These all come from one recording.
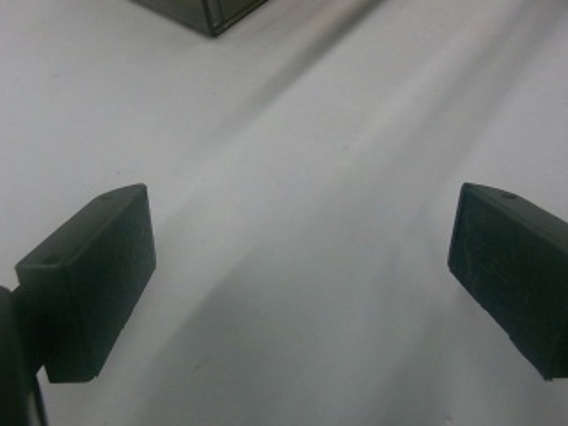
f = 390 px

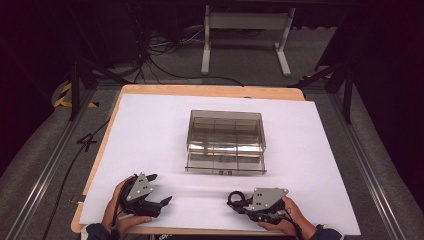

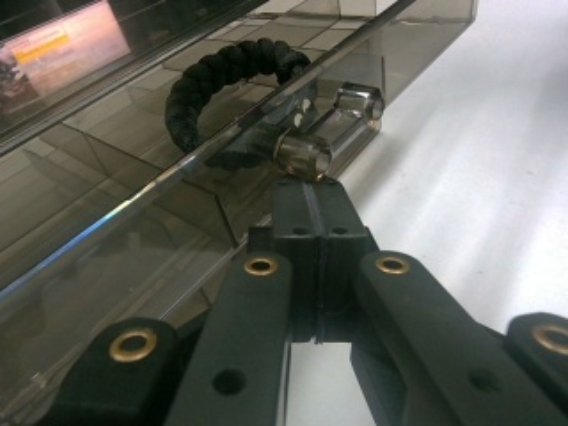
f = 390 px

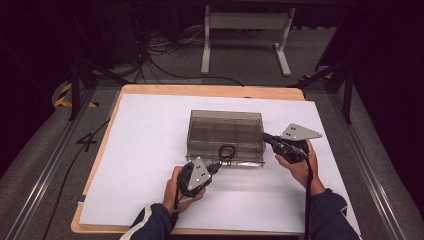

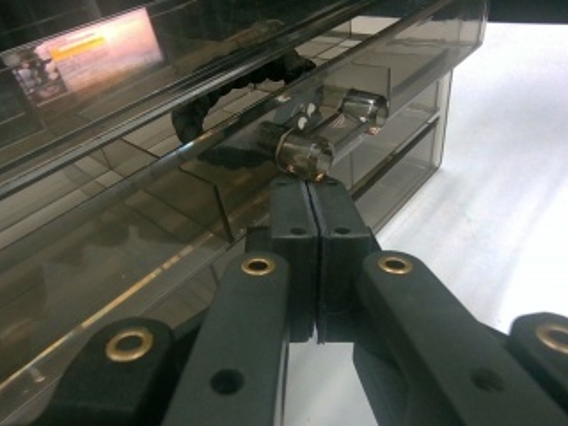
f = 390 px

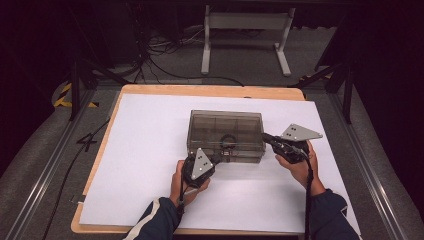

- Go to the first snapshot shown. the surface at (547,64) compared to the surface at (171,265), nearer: The surface at (171,265).
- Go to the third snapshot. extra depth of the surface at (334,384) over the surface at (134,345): 7.7cm.
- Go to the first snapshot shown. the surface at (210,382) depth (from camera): 9.8cm.
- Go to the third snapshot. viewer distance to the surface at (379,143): 24.1cm.
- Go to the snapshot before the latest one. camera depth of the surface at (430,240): 18.4cm.
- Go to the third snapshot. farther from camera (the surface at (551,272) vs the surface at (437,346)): The surface at (551,272).
